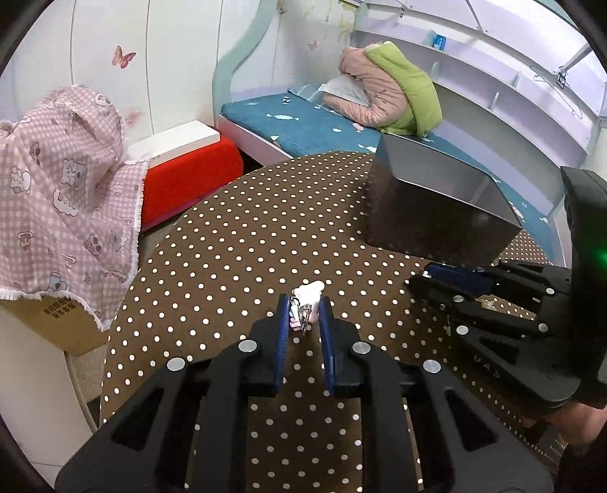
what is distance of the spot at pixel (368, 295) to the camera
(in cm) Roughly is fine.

16 centimeters

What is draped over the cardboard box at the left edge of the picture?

A pink checked cloth with a white trim

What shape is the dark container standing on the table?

It is a rectangular box shape.

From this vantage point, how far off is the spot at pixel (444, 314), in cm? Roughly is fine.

16 centimeters

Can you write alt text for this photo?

Black gripper jaws close around a small white item above a polka-dot tablecloth, with a bed in the background.

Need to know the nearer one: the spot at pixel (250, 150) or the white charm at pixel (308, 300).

The white charm at pixel (308, 300)

